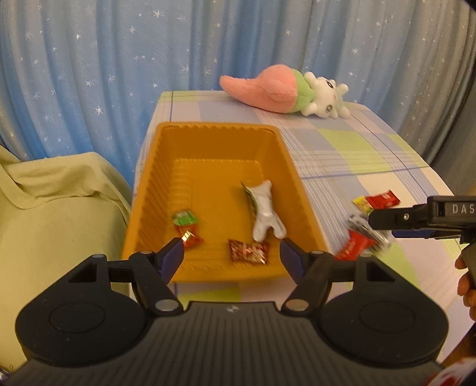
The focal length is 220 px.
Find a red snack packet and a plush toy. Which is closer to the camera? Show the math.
Red snack packet: pixel (255, 254), depth ≈ 26.5 cm
Plush toy: pixel (280, 89), depth ≈ 49.2 cm
Compare the depths: 26.5 < 49.2
Closer: red snack packet
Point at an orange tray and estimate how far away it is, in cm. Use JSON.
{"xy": [197, 165], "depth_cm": 39.1}
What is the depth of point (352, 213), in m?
0.350
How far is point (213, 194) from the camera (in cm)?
35.0
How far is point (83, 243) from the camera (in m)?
0.606
